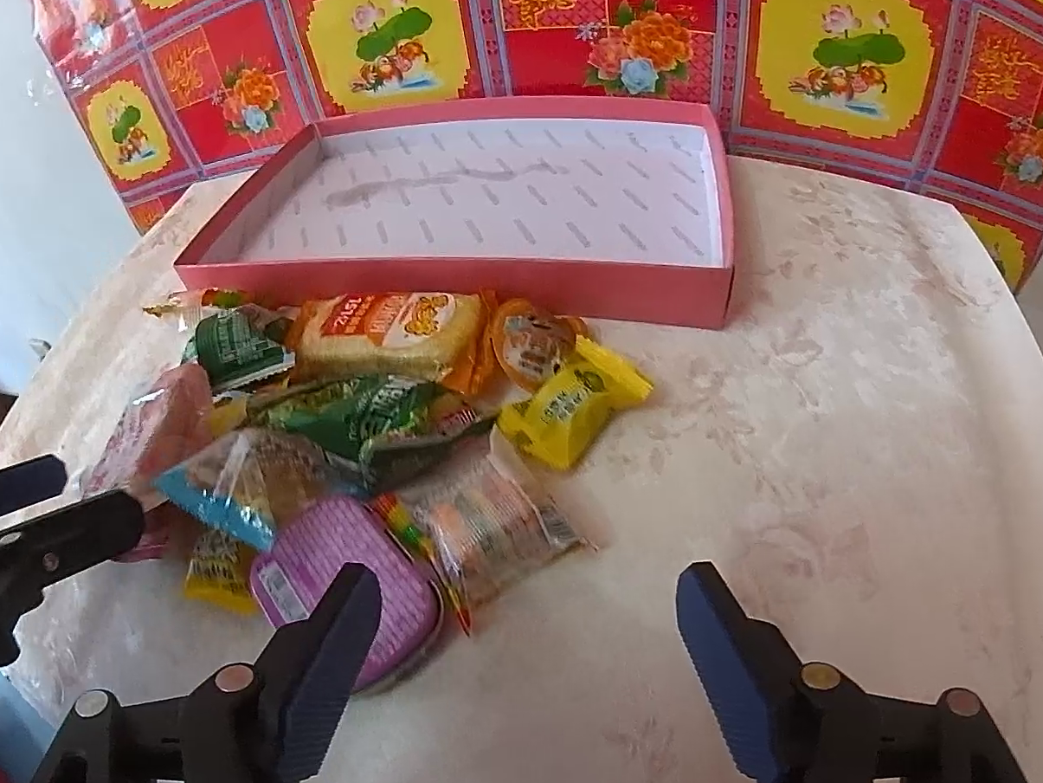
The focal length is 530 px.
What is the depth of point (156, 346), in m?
0.25
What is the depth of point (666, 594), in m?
0.15
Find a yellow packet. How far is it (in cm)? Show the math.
Pixel: (595, 384)
Edge pixels: (548, 378), (599, 431)
Size in the image = √((599 − 548)² + (431 − 378)²) = 74 px
Real size ≈ 2.4 cm
Distance from the camera = focal length × real size ÷ size in the image = 530 × 2.4 ÷ 74 = 17.2 cm
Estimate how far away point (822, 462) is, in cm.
16.5
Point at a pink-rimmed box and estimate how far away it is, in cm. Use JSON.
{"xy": [575, 203], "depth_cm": 26.4}
